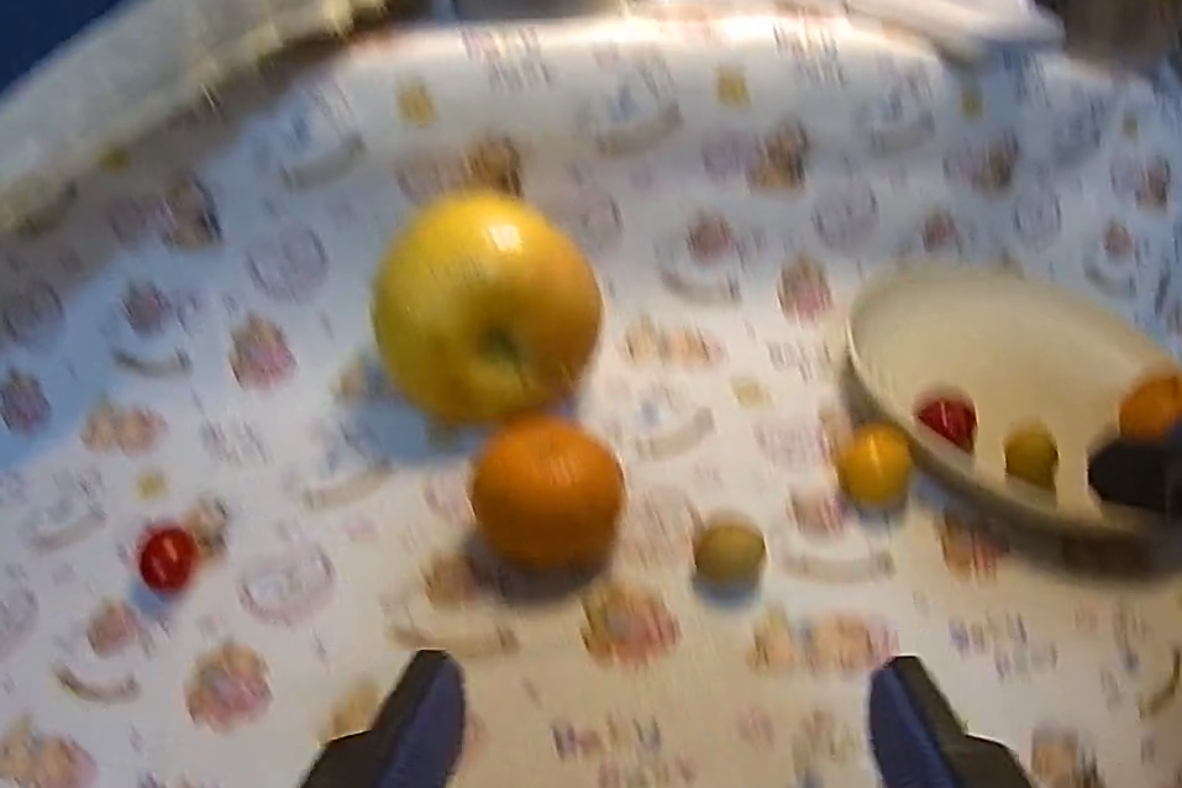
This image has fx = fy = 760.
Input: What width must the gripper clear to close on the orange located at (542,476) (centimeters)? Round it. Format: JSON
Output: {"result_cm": 5}
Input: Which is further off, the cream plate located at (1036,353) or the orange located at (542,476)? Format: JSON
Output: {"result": "cream plate"}
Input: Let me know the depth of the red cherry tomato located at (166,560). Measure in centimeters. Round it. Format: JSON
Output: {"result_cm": 22}
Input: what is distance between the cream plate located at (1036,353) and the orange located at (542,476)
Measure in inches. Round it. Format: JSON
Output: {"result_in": 11}
